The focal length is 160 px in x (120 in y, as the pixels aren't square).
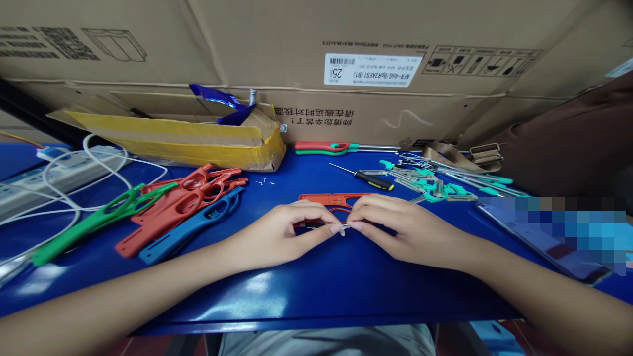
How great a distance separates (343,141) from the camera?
1.289 feet

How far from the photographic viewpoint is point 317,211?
0.626 feet

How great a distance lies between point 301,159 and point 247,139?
0.150 m

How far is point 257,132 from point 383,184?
25.2cm

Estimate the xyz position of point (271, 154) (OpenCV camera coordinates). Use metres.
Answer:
(-0.094, -0.058, 0.295)

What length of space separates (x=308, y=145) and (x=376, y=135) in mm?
166

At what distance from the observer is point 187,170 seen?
0.346m

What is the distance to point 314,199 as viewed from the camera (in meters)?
0.290

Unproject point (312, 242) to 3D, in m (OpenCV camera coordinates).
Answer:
(-0.010, 0.090, 0.167)

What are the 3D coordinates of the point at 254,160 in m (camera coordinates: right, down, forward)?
(-0.122, -0.043, 0.288)

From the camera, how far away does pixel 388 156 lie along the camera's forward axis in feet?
1.376

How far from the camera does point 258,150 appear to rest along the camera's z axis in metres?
0.266

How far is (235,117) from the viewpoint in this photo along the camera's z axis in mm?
235

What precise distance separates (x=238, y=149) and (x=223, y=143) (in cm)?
2.3

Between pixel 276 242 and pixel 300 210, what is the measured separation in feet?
0.152

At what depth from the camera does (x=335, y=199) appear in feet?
0.959

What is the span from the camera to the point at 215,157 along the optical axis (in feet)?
0.938

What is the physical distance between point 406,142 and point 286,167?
1.031 ft
